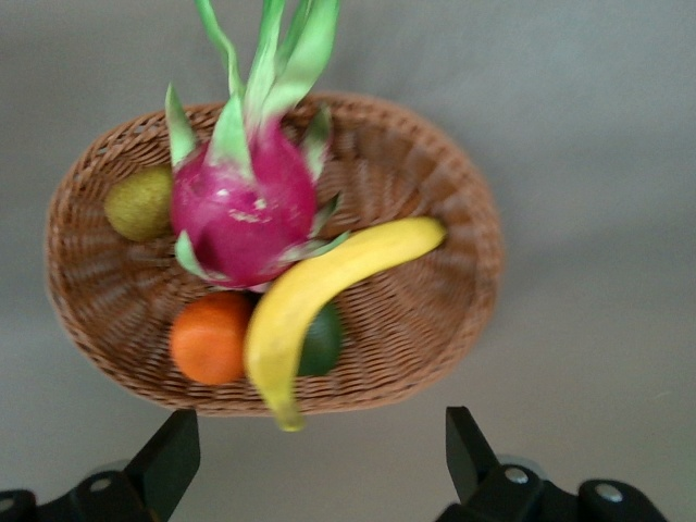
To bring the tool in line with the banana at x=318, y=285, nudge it left.
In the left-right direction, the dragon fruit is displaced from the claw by 4.8 centimeters left.
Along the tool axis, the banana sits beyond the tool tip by 12.7 centimeters.
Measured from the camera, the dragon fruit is 24.0 centimeters away.
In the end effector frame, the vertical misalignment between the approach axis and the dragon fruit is 8.6 centimeters up.
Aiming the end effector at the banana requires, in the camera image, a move up.
